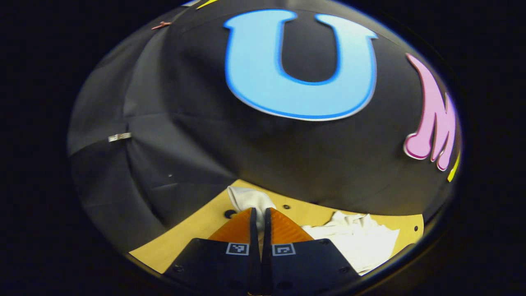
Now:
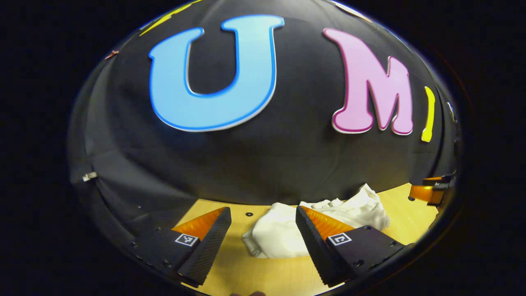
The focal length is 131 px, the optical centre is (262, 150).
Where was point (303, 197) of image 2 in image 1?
[342, 204]
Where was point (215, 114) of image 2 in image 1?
[305, 103]
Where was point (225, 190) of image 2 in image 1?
[276, 179]
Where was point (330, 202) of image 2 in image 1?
[362, 217]
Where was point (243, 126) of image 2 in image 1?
[329, 123]
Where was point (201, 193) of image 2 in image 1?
[244, 174]
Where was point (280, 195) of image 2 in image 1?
[325, 196]
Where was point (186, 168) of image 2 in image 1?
[244, 149]
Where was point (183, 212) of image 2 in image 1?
[217, 190]
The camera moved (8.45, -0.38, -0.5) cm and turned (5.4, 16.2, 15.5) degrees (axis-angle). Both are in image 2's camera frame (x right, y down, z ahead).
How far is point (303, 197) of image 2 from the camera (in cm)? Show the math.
Match in image 1: (342, 204)
Lens distortion: too large to triangulate
Depth ≈ 39.5 cm
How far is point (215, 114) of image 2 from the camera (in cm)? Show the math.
Match in image 1: (305, 103)
Lens distortion: too large to triangulate
Depth ≈ 25.1 cm
